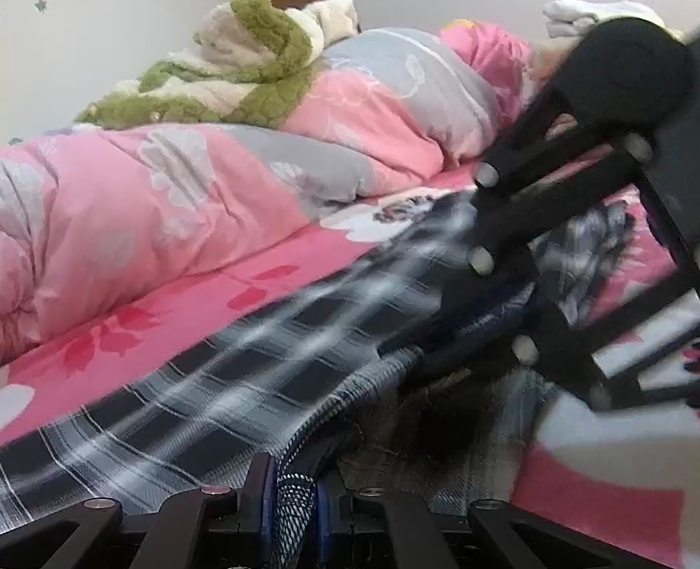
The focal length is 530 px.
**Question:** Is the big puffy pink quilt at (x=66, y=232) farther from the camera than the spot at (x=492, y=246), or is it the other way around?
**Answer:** The big puffy pink quilt at (x=66, y=232)

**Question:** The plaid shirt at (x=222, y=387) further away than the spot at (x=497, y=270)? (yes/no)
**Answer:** Yes

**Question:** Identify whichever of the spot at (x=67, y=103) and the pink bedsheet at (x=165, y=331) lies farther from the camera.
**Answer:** The spot at (x=67, y=103)

